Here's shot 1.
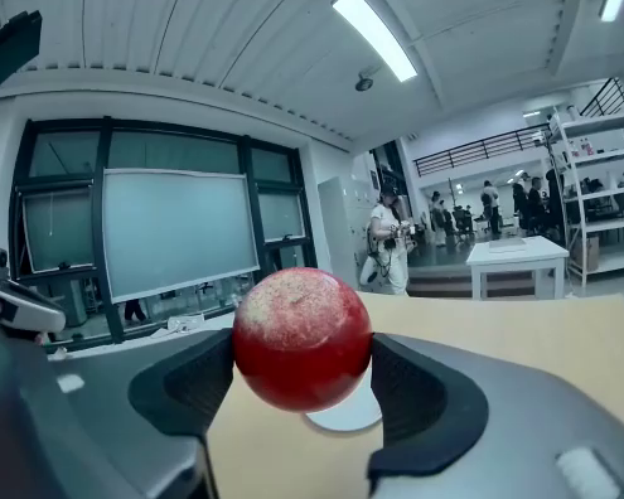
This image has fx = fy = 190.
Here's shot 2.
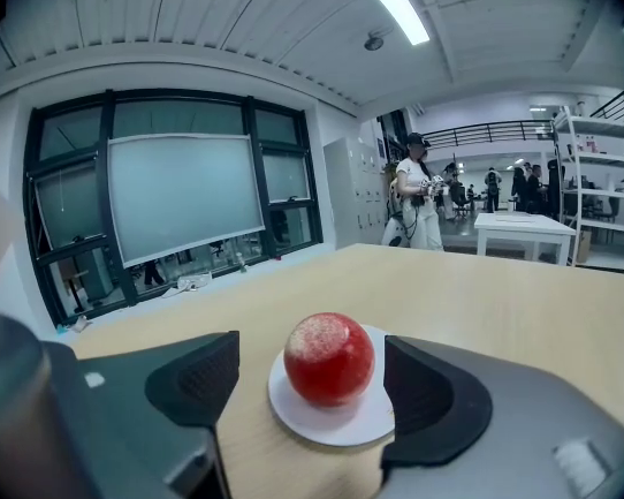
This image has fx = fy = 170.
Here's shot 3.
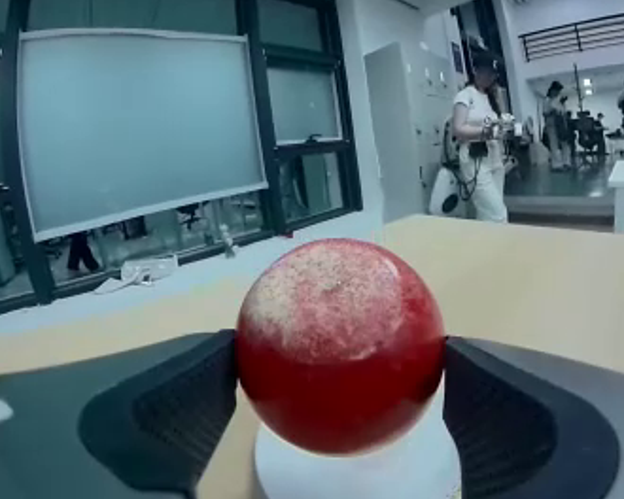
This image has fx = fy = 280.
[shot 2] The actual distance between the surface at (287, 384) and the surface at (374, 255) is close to 0.5 metres.
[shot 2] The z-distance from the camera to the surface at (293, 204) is 2.4 metres.
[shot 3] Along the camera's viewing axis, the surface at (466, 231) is 0.5 metres out.
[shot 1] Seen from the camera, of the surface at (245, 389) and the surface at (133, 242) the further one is the surface at (133, 242).
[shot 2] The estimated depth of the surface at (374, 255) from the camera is 0.6 metres.
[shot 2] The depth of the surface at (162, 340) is 0.2 metres.
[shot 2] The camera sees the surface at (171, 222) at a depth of 1.4 metres.
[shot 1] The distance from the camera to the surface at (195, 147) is 1.9 metres.
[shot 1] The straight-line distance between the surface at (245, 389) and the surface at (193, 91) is 2.4 metres.
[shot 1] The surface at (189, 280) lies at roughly 1.7 metres from the camera.
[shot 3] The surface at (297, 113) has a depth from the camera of 2.2 metres.
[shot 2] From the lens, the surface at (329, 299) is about 0.3 metres away.
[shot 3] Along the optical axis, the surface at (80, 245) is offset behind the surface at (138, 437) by 1.5 metres.
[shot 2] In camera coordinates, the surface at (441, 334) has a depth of 0.2 metres.
